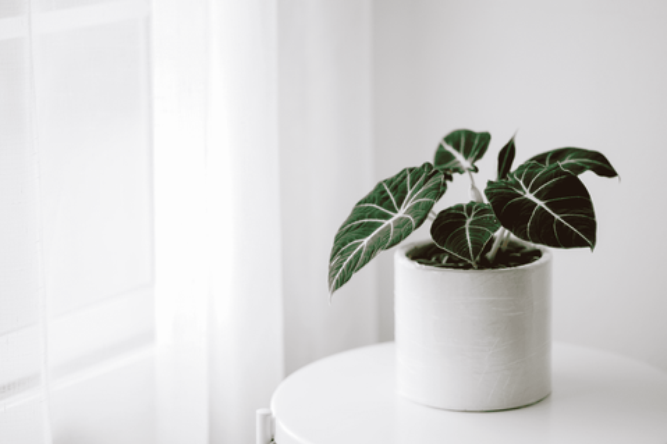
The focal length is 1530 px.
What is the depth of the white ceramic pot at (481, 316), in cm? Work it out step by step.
Edges: (430, 240), (431, 407)
Actual size ≈ 15.2 cm
Size in the image = √((431 − 430)² + (407 − 240)²) = 167 px
Depth = focal length × actual size ÷ size in the image = 1530 × 15.2 ÷ 167 = 139.3 cm
